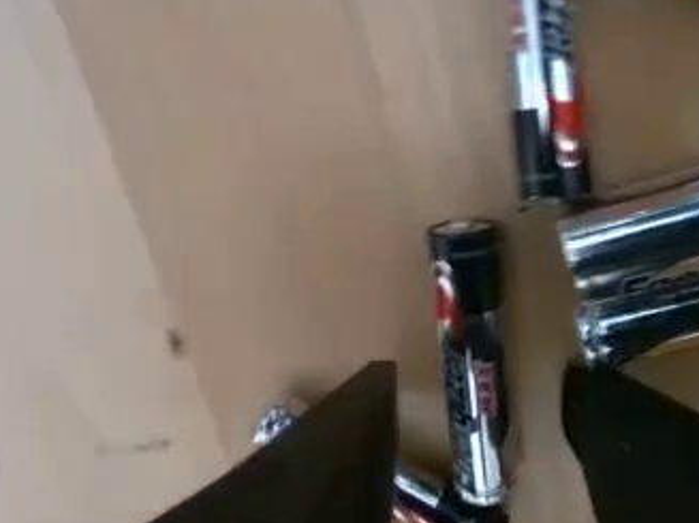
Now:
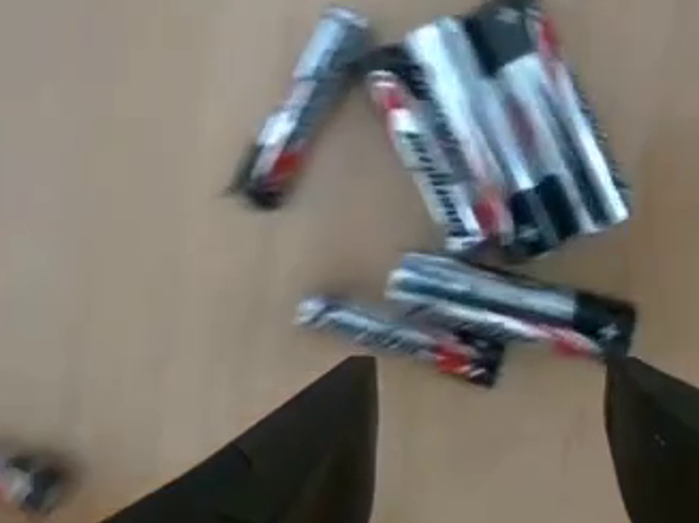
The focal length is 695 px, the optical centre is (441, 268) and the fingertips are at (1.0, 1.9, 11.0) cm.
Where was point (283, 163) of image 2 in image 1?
[572, 122]
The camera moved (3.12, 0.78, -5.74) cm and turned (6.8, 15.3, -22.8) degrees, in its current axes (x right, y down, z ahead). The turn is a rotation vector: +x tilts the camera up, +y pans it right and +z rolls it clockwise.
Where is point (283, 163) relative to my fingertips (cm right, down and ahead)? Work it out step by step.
In image 1: (572, 122)
Lens distortion: small
Corrected for the turn = (572, 122) rotated by (-6.8, -15.3, 22.8) degrees = (417, 231)
Shift in x = 417 - 283 = 134 px
Pixels from centre = 417 - 441 = -24 px
Depth = (focal length · move right - pixels from centre · move ahead) / shift = (695 · 3.12 - (-24) · (-5.74)) / 134 = (2168.4 - 137.76) / 134 = 2030.64 / 134 = 15.2 cm
Right of the camera = (x - centre x) · depth / focal length = (283 - 441) · 15.2 / 695 = -3.5 cm
Down from the camera = (y - centre y) · depth / focal length = (163 - 268) · 15.2 / 695 = -2.3 cm
Offset = (right, down, depth) - fingertips = (-3.5, -2.3, 15.2) - (1.0, 1.9, 11.0) = (-4.5, -4.2, 4.2) cm
Between the fingers? no
